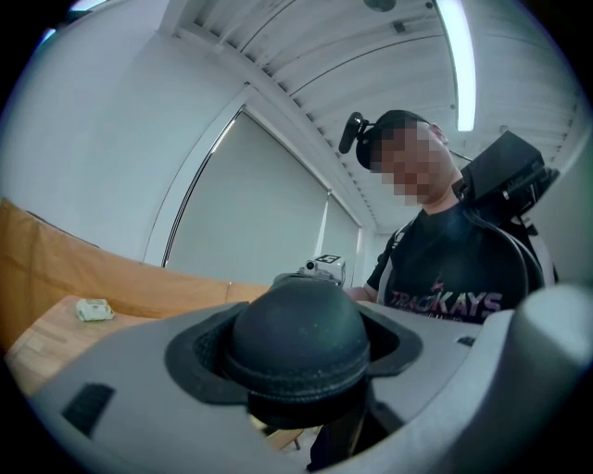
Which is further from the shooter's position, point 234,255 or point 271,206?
point 271,206

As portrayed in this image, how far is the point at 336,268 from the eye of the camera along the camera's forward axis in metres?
0.285

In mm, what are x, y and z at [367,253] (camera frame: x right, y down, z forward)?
(1904, 483, 3498)

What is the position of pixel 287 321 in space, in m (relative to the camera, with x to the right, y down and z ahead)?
(-0.005, 0.048, 0.070)

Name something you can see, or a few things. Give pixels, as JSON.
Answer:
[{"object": "case", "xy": [298, 339]}]

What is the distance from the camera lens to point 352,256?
3051 mm

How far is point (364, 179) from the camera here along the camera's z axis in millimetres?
2274

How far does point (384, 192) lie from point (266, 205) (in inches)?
93.50

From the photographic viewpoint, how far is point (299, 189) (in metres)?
1.713

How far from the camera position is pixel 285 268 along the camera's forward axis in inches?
59.12

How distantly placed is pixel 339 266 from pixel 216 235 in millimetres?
969

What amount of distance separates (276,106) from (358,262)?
343.2cm

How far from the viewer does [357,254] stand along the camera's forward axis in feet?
10.769

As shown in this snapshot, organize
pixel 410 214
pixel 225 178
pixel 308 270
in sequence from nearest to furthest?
pixel 308 270 → pixel 225 178 → pixel 410 214

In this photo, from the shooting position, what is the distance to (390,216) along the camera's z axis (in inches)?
125.83

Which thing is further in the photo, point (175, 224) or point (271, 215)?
point (271, 215)

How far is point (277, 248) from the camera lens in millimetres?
1421

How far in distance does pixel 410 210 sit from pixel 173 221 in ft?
12.842
